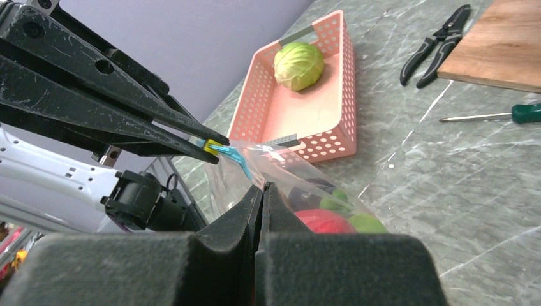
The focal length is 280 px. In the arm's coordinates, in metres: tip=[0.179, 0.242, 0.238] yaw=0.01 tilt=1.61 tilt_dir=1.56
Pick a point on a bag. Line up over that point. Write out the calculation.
Bag: pixel (254, 164)
Going straight down, the gripper lands at: (388, 293)
Offset right in the picture ≈ -0.009 m
Offset up in the picture ≈ 0.020 m
Picture right, in the arm's axes = (cos(yaw), sin(yaw)) = (cos(0.01), sin(0.01)) = (1.000, 0.010)
Picture up, in the arm's axes = (-sin(yaw), cos(yaw)) = (-0.010, 1.000)
Move = offset right × picture right + offset up × picture up = -0.009 × (1.000, 0.010) + 0.020 × (-0.010, 1.000) = (-0.009, 0.020) m
Goal = tip + move = (0.179, 0.242) + (-0.009, 0.020) = (0.170, 0.262) m
Length of the move = √((-0.009)² + 0.020²) = 0.022 m
Lined up before the move (within 0.02 m)? 0.022 ≥ 0.02, so no
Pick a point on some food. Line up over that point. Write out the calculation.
Food: pixel (299, 64)
Going straight down, the gripper lands at: (388, 293)
Offset right in the picture ≈ -0.038 m
Offset up in the picture ≈ 0.380 m
Picture right, in the arm's axes = (cos(yaw), sin(yaw)) = (cos(0.01), sin(0.01)) = (1.000, 0.010)
Picture up, in the arm's axes = (-sin(yaw), cos(yaw)) = (-0.010, 1.000)
Move = offset right × picture right + offset up × picture up = -0.038 × (1.000, 0.010) + 0.380 × (-0.010, 1.000) = (-0.042, 0.380) m
Goal = tip + move = (0.179, 0.242) + (-0.042, 0.380) = (0.137, 0.622) m
Length of the move = √((-0.042)² + 0.380²) = 0.382 m
Lined up before the move (within 0.02 m)? 0.382 ≥ 0.02, so no
